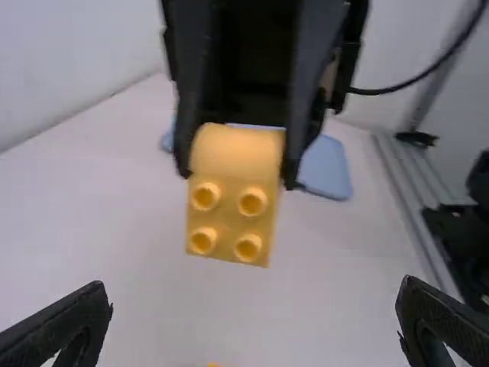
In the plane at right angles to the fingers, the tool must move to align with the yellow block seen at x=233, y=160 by 0.2 in left and 1.4 in up.
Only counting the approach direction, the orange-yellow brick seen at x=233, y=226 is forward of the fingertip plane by 0.6 in.
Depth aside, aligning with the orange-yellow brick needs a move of 0.3 in left and 0.6 in up.
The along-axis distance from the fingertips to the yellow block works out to 0.9 in.
